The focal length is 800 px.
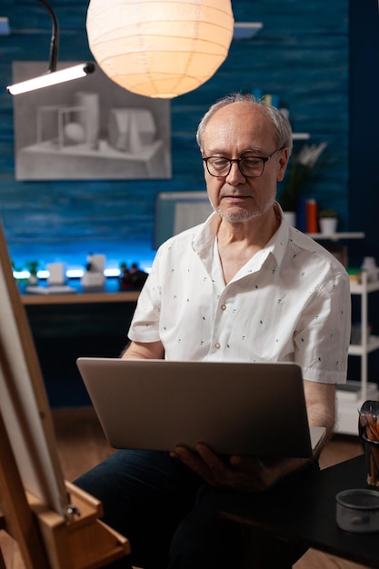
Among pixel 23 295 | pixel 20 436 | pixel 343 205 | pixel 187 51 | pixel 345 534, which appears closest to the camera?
pixel 20 436

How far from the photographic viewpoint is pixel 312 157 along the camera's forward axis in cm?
475

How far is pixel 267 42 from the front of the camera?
4816 millimetres

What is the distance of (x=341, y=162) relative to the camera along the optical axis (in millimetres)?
4879

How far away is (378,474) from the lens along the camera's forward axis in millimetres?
1459

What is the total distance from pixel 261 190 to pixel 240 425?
2.43 ft

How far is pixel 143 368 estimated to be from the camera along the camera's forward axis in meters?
1.42

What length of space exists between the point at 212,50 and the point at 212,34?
0.06m

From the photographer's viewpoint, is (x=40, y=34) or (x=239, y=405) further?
(x=40, y=34)

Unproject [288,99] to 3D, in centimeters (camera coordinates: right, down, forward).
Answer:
(60, -112, 485)

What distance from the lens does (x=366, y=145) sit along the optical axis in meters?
4.79

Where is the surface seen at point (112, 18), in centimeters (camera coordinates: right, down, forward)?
(-23, -80, 241)

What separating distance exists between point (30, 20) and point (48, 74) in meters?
2.15

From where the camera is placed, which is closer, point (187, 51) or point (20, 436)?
point (20, 436)

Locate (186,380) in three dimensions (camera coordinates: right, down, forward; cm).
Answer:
(0, 17, 139)

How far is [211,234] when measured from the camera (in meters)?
2.09

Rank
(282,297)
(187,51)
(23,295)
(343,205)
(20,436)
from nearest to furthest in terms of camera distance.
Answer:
(20,436), (282,297), (187,51), (23,295), (343,205)

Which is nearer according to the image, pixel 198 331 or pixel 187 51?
pixel 198 331

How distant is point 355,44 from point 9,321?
170 inches

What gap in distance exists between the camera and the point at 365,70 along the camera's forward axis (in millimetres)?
4742

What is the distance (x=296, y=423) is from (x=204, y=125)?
0.92m

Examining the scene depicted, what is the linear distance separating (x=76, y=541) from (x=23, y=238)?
3.84 meters

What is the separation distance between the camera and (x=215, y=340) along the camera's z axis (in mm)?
1923
